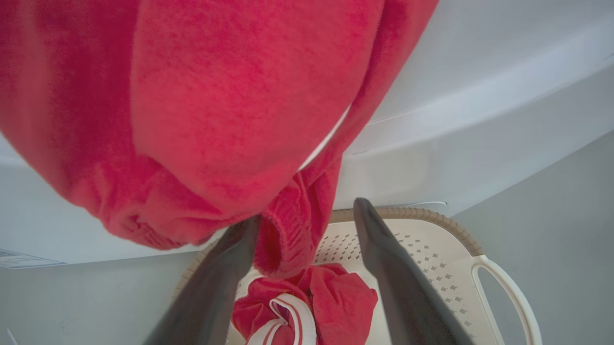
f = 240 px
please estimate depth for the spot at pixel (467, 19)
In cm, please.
8.9 centimetres

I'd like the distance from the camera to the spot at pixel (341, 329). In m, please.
0.188 metres

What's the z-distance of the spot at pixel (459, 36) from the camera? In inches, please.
3.8 inches

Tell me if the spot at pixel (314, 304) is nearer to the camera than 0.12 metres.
no

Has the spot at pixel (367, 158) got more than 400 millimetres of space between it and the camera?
no

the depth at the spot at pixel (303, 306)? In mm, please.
179 millimetres

